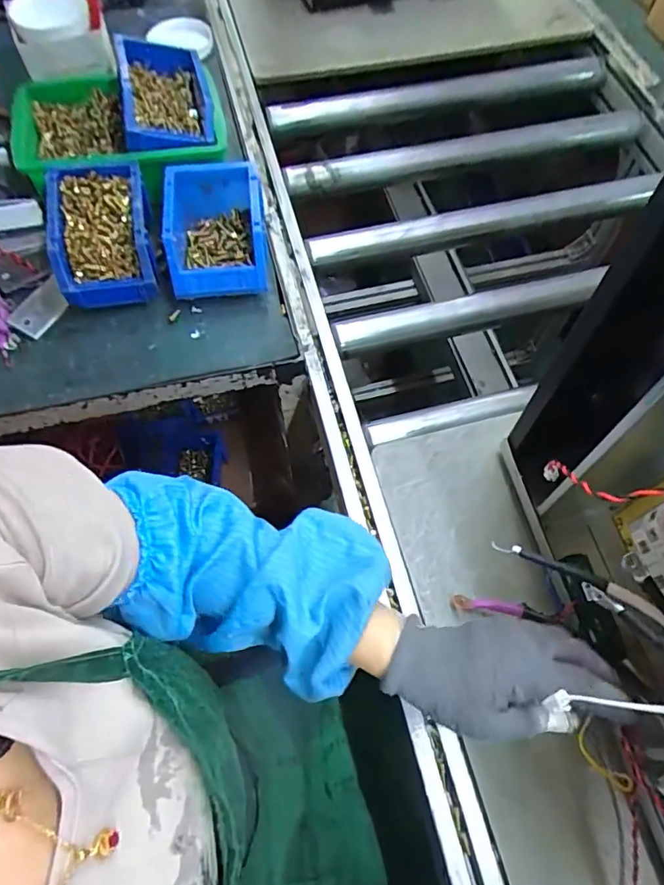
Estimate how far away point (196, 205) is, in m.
0.580
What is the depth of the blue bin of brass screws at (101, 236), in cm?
60.2
